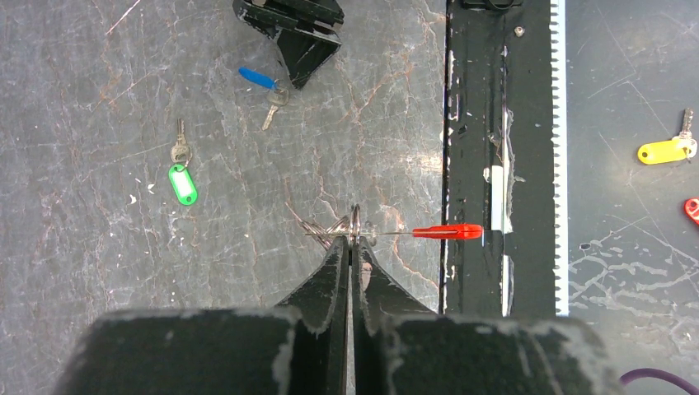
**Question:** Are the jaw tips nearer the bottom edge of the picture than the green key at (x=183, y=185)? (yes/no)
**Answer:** yes

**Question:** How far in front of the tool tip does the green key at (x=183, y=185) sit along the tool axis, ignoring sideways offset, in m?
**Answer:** 0.186 m

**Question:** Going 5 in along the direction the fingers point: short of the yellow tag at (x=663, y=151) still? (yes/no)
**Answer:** yes

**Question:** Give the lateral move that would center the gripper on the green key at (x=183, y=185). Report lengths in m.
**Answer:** left 0.190 m

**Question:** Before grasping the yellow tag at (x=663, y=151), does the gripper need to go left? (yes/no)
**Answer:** no

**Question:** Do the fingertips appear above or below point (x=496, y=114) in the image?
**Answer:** below

